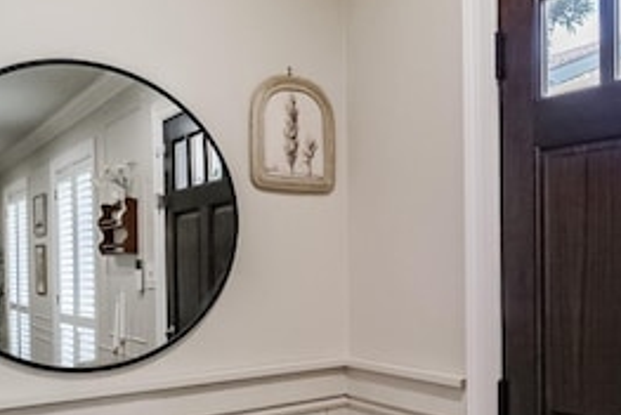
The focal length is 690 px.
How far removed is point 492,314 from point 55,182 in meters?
1.11

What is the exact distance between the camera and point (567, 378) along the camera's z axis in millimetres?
1412

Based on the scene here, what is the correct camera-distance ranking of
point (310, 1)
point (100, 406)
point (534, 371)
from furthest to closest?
point (310, 1) > point (100, 406) > point (534, 371)

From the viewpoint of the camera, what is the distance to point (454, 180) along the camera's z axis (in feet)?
5.64

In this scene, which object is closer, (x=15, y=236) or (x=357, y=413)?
(x=15, y=236)

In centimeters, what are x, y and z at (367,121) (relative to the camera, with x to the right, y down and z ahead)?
(18, -25, 208)

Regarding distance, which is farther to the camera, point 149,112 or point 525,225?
point 149,112

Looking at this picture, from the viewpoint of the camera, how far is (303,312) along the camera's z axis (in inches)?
82.0

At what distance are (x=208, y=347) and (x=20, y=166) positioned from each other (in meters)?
0.65

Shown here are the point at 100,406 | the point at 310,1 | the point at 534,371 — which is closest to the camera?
the point at 534,371

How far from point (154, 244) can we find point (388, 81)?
0.78 m

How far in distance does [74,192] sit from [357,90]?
0.85m

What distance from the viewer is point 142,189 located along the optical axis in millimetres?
1901

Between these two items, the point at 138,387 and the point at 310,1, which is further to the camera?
the point at 310,1

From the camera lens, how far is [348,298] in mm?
2140

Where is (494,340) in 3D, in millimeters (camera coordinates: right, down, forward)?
(444, 321, 1590)

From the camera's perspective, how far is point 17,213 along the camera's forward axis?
1750 millimetres

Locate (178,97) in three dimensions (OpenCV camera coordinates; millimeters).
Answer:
(-338, -285, 1947)

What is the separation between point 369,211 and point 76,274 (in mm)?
805

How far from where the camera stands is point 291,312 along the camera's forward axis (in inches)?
81.2

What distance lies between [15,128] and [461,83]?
106 cm

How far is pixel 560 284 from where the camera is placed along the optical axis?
1.44 metres

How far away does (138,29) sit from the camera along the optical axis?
75.0 inches
